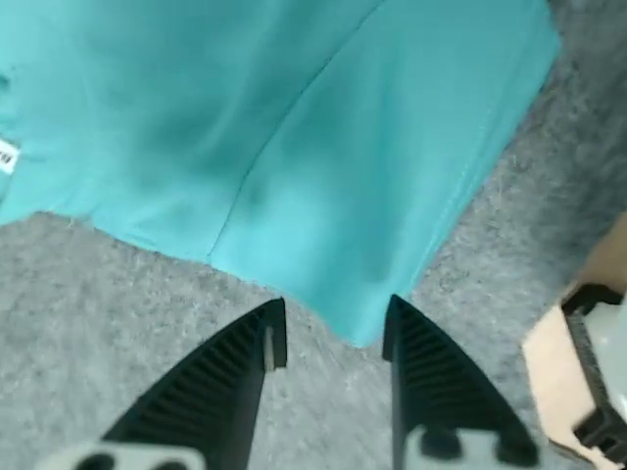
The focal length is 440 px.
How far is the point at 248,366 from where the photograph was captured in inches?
4.14

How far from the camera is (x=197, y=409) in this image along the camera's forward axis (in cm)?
9.0

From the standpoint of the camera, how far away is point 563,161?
161 millimetres

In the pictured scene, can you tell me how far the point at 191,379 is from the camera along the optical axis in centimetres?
9.7

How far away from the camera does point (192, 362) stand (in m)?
0.102

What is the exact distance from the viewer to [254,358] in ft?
0.364

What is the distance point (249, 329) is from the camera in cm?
11.8

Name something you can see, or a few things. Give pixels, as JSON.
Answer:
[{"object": "teal shirt", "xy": [295, 128]}, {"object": "grey desk", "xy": [119, 284]}]

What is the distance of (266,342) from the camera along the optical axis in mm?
121
